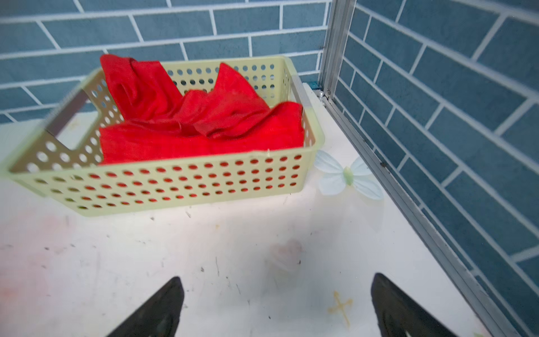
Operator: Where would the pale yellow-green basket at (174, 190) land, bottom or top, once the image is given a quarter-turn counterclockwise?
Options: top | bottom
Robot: bottom
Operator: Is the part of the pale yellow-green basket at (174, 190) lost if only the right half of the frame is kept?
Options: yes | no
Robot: yes
